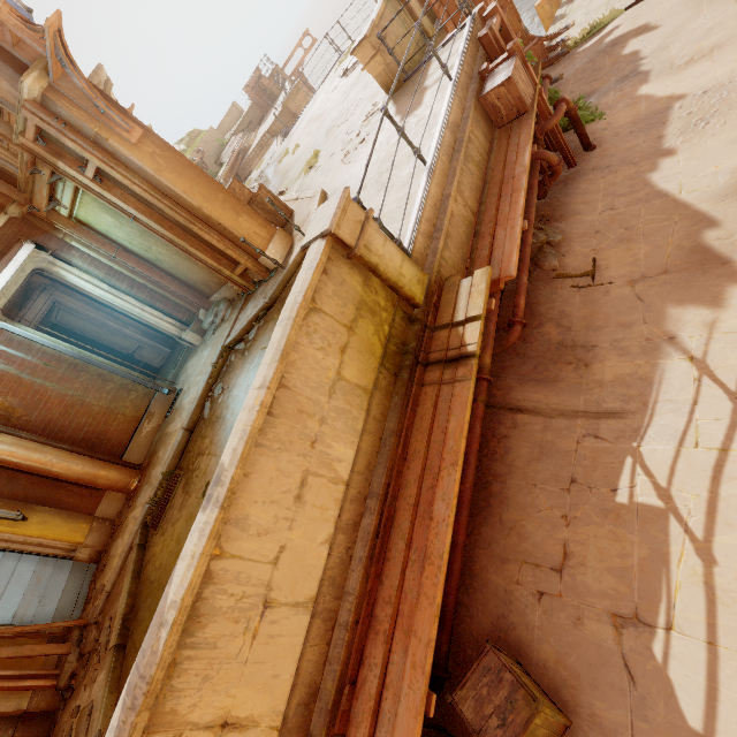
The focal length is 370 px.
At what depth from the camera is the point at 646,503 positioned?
354cm

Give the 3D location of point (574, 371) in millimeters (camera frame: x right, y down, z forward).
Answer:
(2713, 38, 4863)

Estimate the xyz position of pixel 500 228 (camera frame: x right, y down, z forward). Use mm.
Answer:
(1874, -1989, 5238)

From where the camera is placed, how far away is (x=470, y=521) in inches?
170

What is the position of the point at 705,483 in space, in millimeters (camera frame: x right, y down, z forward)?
(3089, 1051, 3379)

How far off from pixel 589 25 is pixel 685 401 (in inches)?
495

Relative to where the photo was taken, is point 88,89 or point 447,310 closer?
point 447,310

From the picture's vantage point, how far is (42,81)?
18.2ft

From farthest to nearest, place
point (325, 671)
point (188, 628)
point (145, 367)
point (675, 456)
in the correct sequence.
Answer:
point (145, 367) > point (675, 456) > point (325, 671) > point (188, 628)

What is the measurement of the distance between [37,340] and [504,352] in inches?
358

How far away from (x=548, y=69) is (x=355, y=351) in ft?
43.3

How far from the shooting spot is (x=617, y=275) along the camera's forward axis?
538 centimetres

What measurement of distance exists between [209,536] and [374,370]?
7.06ft

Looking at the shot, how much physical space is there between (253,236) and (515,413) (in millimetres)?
6157

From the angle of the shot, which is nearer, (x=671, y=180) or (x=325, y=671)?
(x=325, y=671)

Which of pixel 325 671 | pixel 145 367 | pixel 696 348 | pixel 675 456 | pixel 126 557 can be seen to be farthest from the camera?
pixel 145 367

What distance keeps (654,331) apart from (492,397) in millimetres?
2126

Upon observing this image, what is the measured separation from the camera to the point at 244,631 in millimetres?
2730

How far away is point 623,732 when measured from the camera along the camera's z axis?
2766 millimetres

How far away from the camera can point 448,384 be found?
12.9 feet

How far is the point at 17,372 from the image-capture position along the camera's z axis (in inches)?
292

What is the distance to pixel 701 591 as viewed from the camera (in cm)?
300
